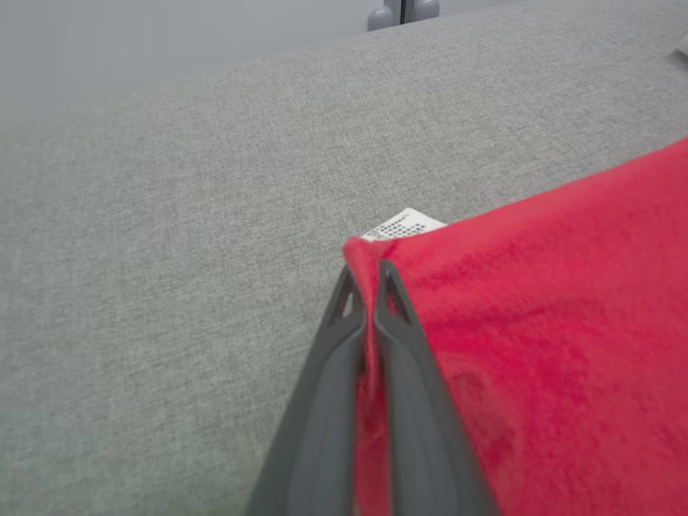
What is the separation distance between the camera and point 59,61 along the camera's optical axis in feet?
1.467

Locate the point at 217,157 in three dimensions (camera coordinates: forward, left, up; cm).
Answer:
(18.6, 6.5, 5.2)

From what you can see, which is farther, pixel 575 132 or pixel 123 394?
pixel 575 132

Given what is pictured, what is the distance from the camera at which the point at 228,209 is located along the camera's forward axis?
0.545 ft

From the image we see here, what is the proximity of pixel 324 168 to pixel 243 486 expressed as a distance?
0.426 ft

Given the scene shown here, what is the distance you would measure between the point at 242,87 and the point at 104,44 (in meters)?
0.363

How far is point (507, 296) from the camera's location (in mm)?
122

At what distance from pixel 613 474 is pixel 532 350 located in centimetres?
4.0

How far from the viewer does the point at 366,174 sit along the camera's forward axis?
16.6 cm

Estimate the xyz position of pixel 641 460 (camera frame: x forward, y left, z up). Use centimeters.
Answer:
(9.5, -8.8, -6.1)

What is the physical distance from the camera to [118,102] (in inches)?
9.09

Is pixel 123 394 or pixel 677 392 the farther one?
pixel 123 394

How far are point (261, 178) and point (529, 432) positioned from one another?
0.495ft

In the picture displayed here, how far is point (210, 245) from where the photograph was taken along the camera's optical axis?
157 mm

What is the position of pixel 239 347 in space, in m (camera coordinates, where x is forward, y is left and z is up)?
(0.132, 0.037, -0.032)

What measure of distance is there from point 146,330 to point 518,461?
5.36 inches

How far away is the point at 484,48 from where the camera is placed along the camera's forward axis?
210 mm

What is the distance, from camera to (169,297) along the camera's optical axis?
0.481 feet

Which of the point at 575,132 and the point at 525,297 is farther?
the point at 575,132

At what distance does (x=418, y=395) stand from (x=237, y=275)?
0.336 feet

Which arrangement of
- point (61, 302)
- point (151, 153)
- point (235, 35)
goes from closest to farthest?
point (61, 302), point (151, 153), point (235, 35)

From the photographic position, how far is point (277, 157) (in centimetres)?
18.0

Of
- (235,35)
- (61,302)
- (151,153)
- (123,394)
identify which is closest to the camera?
(123,394)
